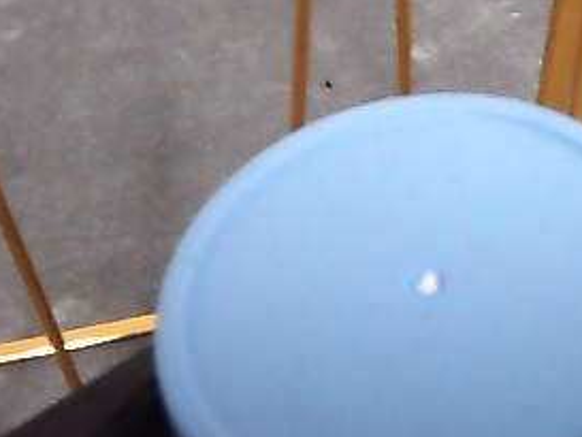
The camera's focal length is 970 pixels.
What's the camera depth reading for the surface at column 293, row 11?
40.4 centimeters.
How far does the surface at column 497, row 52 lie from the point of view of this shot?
36.9 centimeters.
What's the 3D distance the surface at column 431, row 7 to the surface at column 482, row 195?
30.5 centimeters.
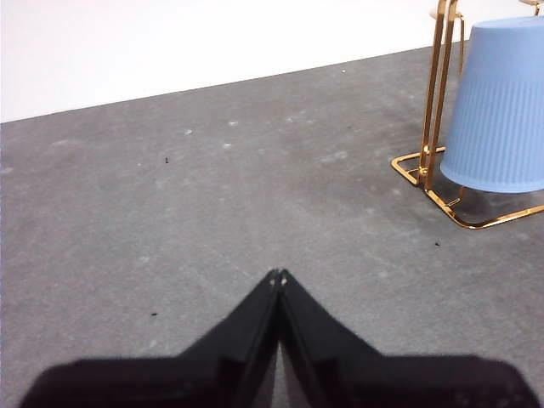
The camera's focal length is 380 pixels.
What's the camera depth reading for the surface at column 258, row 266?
31.2 centimeters.
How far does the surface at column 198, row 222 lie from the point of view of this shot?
37.0 centimeters.
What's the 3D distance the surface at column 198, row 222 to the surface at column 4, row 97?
51.9 centimeters.
